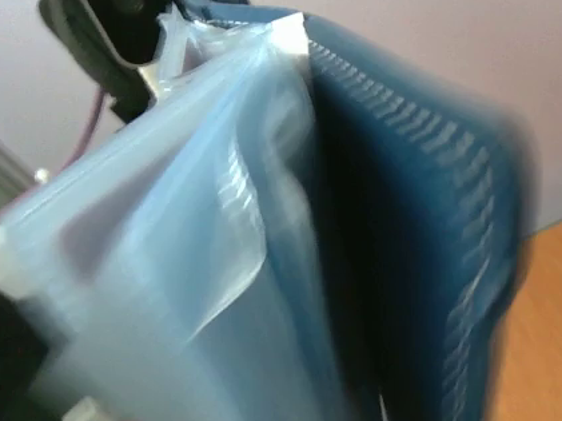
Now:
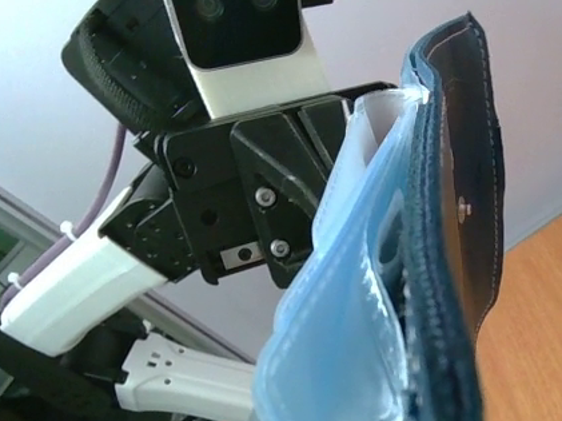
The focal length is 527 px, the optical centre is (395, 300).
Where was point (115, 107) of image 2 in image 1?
moved
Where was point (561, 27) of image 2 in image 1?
[559, 64]
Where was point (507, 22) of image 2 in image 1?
[513, 48]
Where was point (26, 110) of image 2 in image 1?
[6, 28]
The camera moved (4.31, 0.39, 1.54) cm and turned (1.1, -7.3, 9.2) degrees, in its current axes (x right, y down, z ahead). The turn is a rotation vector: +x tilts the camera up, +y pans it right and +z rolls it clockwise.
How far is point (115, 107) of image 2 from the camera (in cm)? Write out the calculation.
Match in image 1: it moved, so can't triangulate
Depth ≈ 25.5 cm
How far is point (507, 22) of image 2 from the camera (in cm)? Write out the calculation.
Match in image 1: (513, 48)
Lens distortion: small
Without the rotation = (513, 48) rotated by (-1.1, 7.3, -9.2) degrees = (541, 31)
Disparity in x = 541 − 507 = 34 px
Pixels from centre = 541 − 395 = 146 px
Depth = (focal length × move right − pixels from centre × move ahead) / disparity = (527 × 4.31 − 146 × 1.54) / 34 = (2271.37 − 224.84) / 34 = 2046.53 / 34 = 60.2 cm
